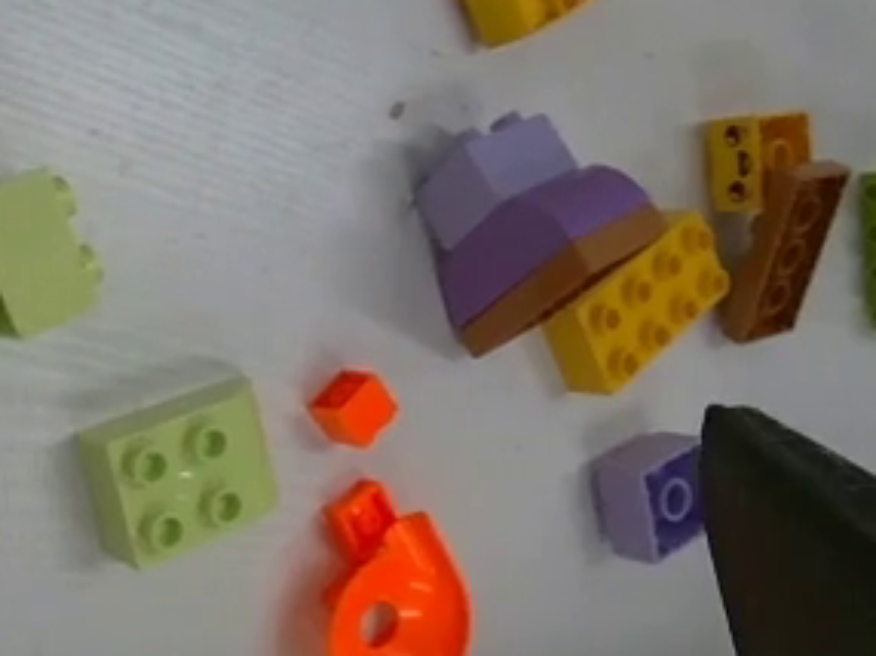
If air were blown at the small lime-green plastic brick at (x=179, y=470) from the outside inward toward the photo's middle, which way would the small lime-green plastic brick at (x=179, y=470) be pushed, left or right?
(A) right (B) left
(A)
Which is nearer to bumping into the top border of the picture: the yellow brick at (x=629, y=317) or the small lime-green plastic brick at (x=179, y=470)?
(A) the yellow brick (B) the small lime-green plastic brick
(A)
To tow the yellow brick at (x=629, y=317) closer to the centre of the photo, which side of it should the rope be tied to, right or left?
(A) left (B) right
(A)
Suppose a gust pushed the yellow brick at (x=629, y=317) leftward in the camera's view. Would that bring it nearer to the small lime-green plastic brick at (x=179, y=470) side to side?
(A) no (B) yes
(B)
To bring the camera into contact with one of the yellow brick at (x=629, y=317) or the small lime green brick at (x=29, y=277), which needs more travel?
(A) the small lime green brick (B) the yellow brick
(B)
